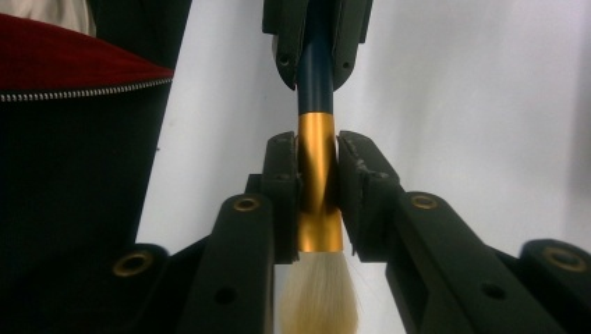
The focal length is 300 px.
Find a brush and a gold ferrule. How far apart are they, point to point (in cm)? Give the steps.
Brush: pixel (318, 302), depth ≈ 9.2 cm
Gold ferrule: pixel (318, 217), depth ≈ 9.5 cm
Difference across the image ≈ 2.5 cm
Depth difference = 9.5 − 9.2 = 0.3 cm
Distance = √(difference across the image² + depth difference²) = √(2.5² + 0.3²) = 2.5 cm
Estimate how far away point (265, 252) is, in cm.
5.9
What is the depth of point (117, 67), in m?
0.211
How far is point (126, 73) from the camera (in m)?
0.214
